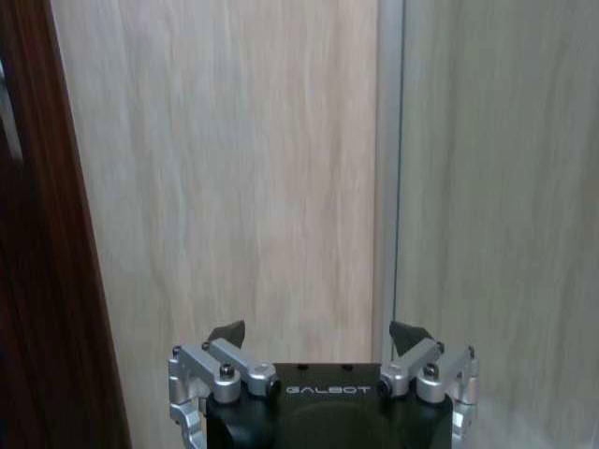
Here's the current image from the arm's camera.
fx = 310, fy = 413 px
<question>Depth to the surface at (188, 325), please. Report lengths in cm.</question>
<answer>48.8 centimetres</answer>
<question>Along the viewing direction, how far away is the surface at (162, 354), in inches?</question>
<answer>19.5 inches</answer>
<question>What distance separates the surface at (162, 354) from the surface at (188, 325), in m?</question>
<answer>0.060 metres</answer>
